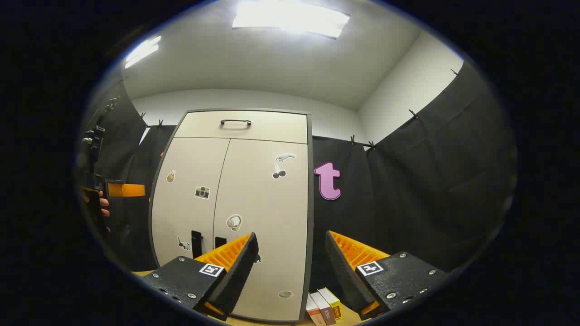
[request] What distance is there between point <409, 212> and the black bar handle near <235, 122>?
[reply] Approx. 93.0 centimeters.
[request] Give me the range from the camera to the black bar handle near <235, 122>.
[reply] Approx. 48.6 centimeters.
[request] I'd like the distance from the camera to point <386, 144>.
[reply] Approx. 79.7 centimeters.
[request] Compare the depth of point <293, 207> and point <409, 212>. Which is farther?
[reply] Point <409, 212>.
[request] Which object has the greater depth, point <297, 68> or point <406, 203>?
[reply] Point <297, 68>.
[request] is point <240, 70> more distant from the lens than point <255, 86>
[reply] No.
[request] how far is it point <406, 203> to point <240, 70>
[reply] Approx. 220.2 centimeters.
[request] dist point <255, 86> to point <293, 207>?
[reply] Approx. 198.3 centimeters.
